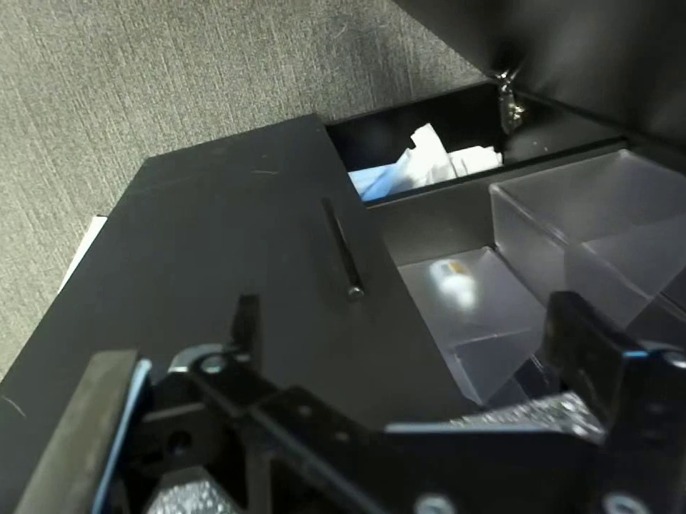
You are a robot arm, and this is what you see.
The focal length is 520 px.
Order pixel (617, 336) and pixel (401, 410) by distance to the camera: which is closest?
Pixel (617, 336)
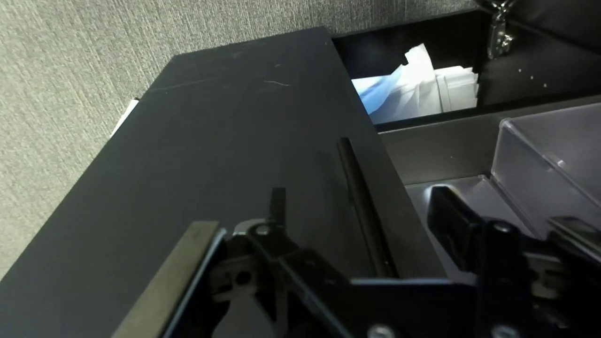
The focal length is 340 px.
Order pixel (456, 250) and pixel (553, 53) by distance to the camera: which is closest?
Pixel (456, 250)
